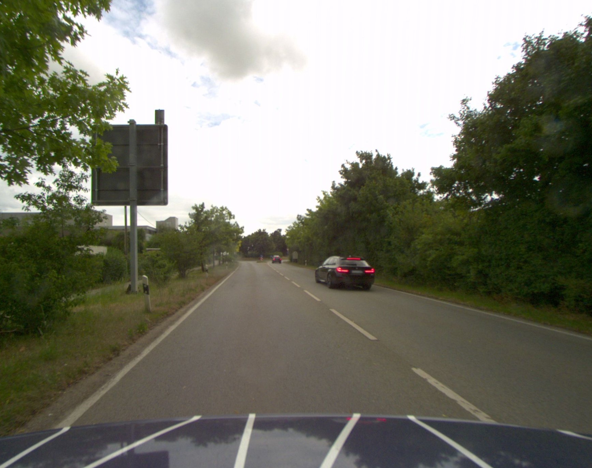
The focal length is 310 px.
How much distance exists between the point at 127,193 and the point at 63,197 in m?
8.23

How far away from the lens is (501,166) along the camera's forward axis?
929 cm

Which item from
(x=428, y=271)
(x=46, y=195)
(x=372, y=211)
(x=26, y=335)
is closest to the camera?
(x=26, y=335)

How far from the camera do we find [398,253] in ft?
56.7

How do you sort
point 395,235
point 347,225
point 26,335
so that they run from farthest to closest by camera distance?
point 347,225, point 395,235, point 26,335

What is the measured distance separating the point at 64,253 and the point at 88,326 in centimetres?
181

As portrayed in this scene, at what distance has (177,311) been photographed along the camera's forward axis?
8.40 metres

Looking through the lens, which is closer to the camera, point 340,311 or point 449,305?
point 340,311

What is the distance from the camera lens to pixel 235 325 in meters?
7.04

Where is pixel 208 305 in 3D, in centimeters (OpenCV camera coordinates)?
(-301, 242, 1004)

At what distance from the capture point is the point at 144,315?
7052 millimetres

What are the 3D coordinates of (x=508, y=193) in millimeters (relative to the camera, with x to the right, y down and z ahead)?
(6280, -1162, 10510)

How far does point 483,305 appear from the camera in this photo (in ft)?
32.1

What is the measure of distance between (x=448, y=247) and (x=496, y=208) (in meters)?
2.47

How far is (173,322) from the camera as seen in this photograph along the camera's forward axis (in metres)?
7.29

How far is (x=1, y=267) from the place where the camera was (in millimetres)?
4680

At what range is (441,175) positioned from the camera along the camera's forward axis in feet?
39.6

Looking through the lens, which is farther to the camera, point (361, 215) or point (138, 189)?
point (361, 215)

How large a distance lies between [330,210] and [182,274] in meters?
12.9

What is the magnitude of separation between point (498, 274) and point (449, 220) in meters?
4.59

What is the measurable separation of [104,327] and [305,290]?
8.13 meters

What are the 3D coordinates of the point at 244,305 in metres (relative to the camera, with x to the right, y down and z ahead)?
(-1.72, 2.32, 9.67)

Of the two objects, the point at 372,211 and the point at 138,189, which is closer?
the point at 138,189
